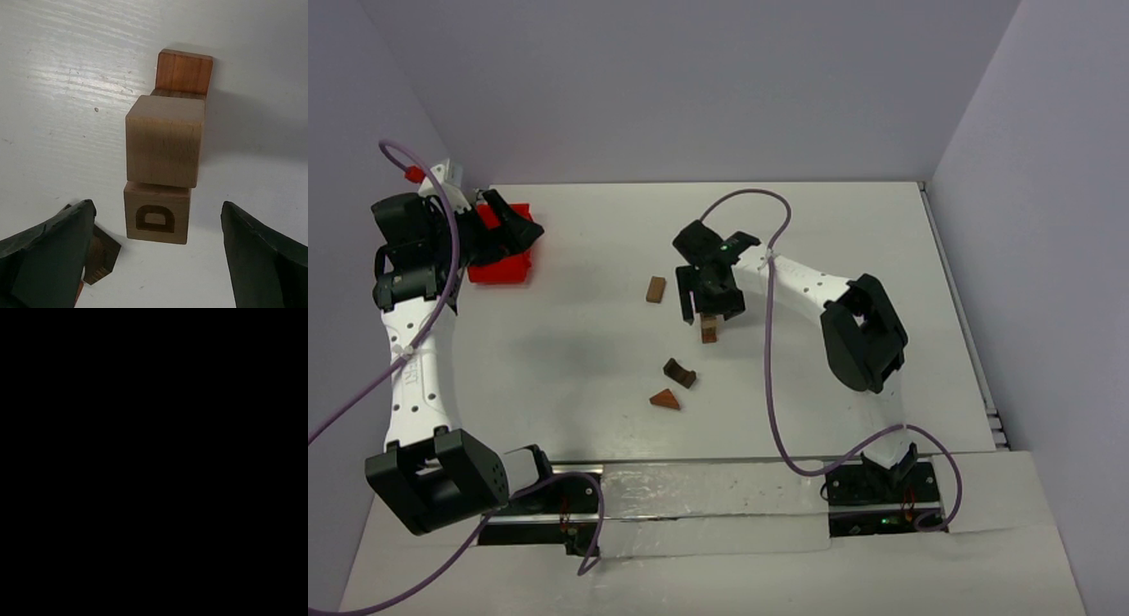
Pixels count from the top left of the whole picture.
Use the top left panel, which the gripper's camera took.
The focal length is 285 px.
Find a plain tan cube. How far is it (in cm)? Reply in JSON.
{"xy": [165, 141], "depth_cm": 11.1}
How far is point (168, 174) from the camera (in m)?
0.118
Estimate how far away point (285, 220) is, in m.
0.215
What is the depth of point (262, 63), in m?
0.160
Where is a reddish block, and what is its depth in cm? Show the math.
Location: (183, 71)
Opposite edges: (157, 69), (210, 75)
Size in the image = sqrt((210 - 157)^2 + (75 - 69)^2) = 53 px
Real size ≈ 2.9 cm
Distance = focal length * real size / size in the image = 285 * 2.9 / 53 = 15.6 cm
